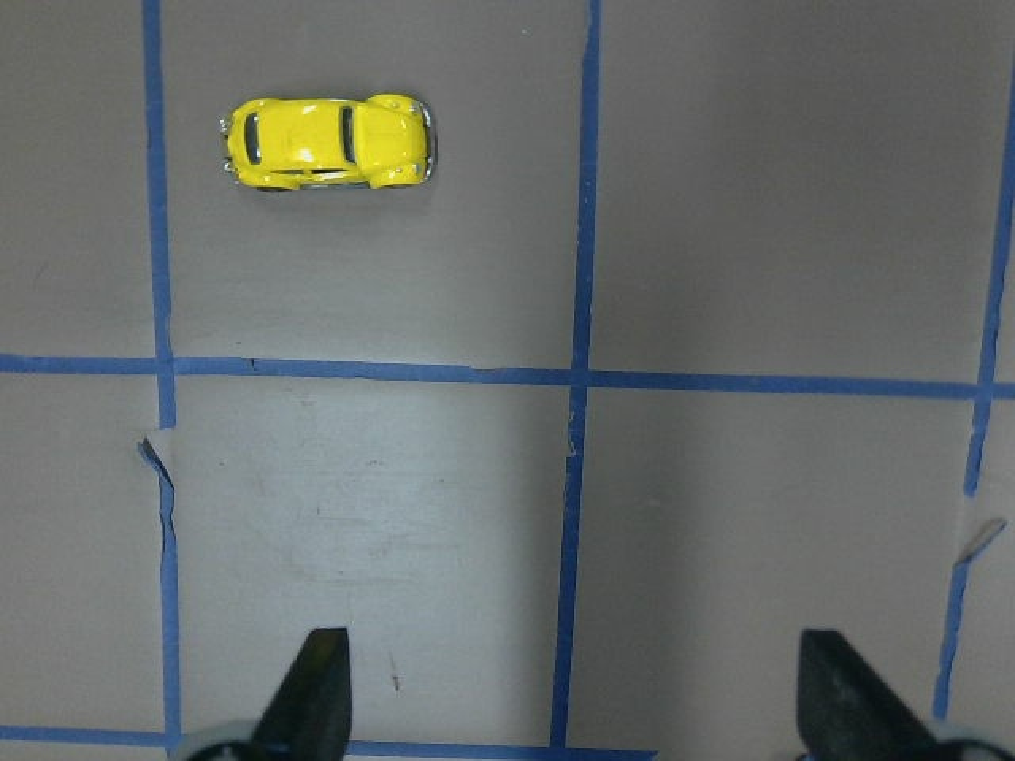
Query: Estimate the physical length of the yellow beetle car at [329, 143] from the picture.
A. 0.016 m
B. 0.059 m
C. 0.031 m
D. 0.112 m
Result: D
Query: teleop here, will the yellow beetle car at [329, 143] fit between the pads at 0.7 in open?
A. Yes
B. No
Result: B
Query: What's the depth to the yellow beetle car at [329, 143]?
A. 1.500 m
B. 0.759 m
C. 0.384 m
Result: C
